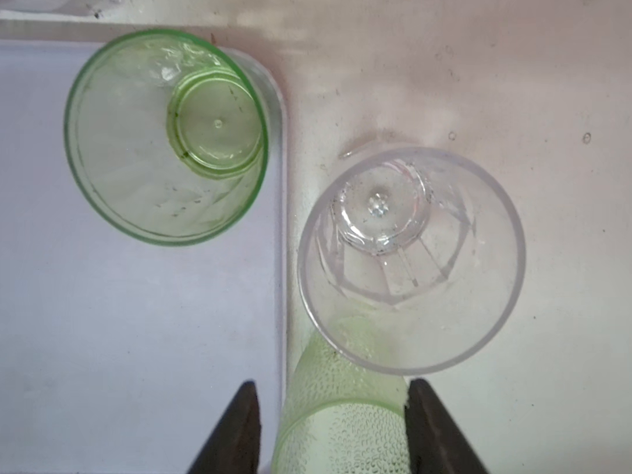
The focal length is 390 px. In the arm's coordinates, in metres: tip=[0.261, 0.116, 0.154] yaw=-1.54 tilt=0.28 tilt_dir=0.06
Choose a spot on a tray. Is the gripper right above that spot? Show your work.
Tray: pixel (21, 353)
Going straight down, the gripper lands at: (324, 223)
Error right in the image ≈ -0.191 m
Error up in the image ≈ -0.079 m
Image right, in the arm's axes = (cos(yaw), sin(yaw)) = (cos(-1.54), sin(-1.54)) = (0.031, -1.000)
Image up, in the arm's axes = (-sin(yaw), cos(yaw)) = (1.000, 0.031)
Move = error right × image right + error up × image up = -0.191 × (0.031, -1.000) + (-0.079) × (1.000, 0.031) = (-0.085, 0.189) m
New position = tip + move = (0.261, 0.116) + (-0.085, 0.189) = (0.176, 0.305) m
Length of the move = √((-0.085)² + 0.189²) = 0.207 m
Lined up (within 0.02 m)? 0.207 ≥ 0.02, so no
